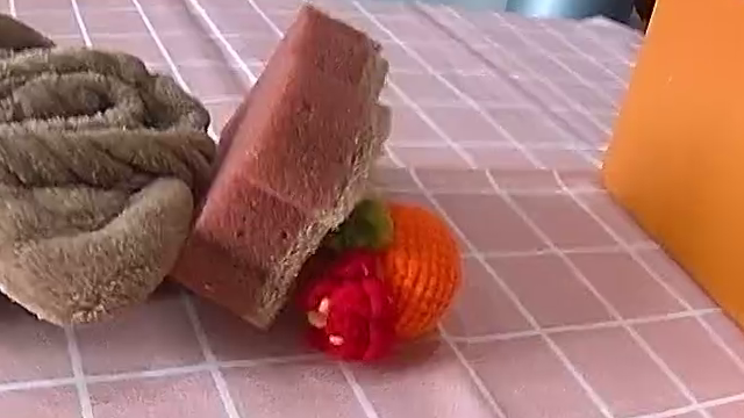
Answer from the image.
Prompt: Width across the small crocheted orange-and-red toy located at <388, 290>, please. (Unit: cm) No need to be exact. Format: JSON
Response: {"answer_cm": 4}

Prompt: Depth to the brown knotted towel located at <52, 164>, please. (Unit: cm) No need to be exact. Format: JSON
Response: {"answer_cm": 23}

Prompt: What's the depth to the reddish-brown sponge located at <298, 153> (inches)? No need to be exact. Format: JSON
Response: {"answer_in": 8}

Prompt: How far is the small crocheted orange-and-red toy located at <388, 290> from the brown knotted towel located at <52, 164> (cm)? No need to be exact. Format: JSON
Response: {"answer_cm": 10}

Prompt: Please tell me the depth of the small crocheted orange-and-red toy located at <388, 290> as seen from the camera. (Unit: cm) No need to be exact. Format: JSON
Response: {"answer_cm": 24}

